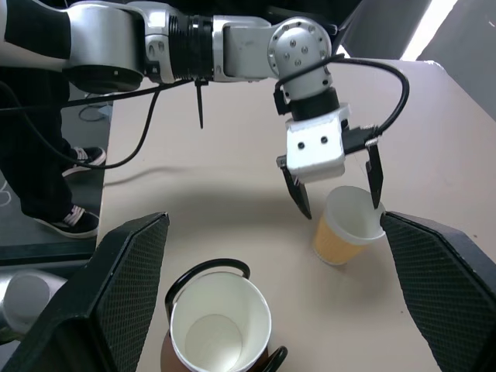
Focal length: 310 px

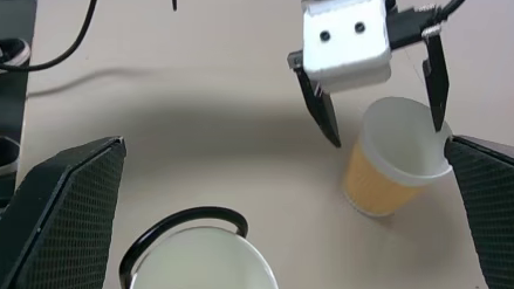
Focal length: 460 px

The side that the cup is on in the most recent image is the right.
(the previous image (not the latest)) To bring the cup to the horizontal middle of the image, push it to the left.
